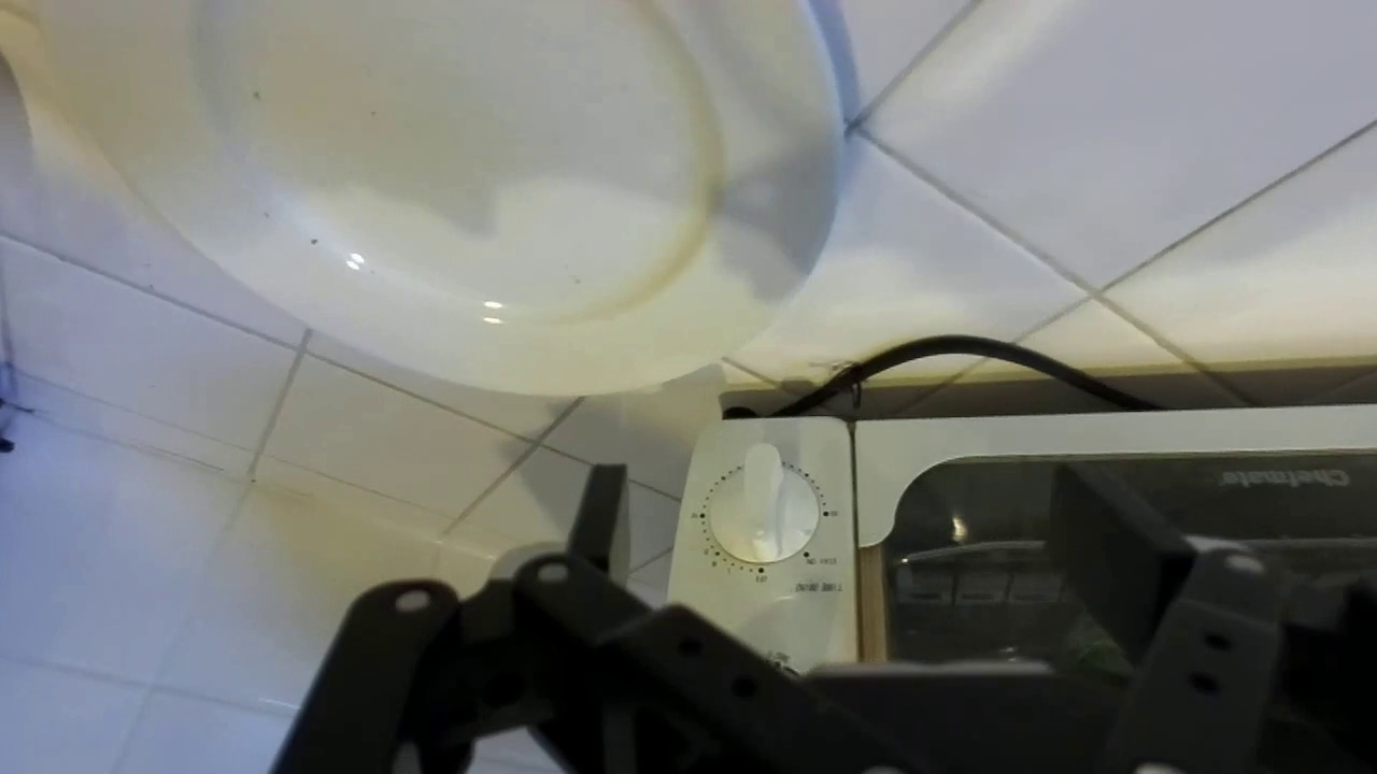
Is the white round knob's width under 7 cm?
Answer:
yes
